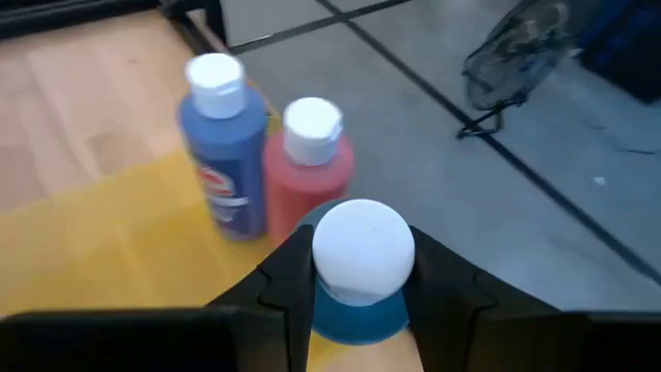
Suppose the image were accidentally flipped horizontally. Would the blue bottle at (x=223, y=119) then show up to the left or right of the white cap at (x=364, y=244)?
right

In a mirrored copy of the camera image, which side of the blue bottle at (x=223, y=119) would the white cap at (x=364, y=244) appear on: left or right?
left

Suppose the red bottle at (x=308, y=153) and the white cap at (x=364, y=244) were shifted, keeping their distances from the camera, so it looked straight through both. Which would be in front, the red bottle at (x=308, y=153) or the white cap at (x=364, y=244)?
the white cap

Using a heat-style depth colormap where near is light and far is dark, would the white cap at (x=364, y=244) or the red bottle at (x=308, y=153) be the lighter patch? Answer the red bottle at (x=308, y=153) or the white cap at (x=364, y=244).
the white cap

